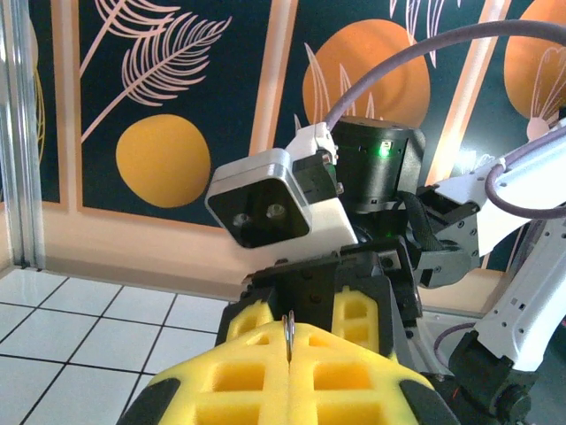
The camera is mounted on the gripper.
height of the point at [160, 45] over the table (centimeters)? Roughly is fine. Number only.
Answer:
42
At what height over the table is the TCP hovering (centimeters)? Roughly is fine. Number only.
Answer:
34
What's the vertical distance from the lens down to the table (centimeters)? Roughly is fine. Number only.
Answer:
40
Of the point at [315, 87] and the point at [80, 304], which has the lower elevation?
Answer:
point at [80, 304]
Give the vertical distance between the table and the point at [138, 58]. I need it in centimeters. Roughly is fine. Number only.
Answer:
40
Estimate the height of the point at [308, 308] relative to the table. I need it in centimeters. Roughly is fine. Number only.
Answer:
29
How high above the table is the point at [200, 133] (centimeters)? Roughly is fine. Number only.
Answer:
29
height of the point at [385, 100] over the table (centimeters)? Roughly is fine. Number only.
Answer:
41
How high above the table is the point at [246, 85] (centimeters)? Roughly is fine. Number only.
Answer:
39
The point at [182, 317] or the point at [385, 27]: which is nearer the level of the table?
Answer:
point at [182, 317]
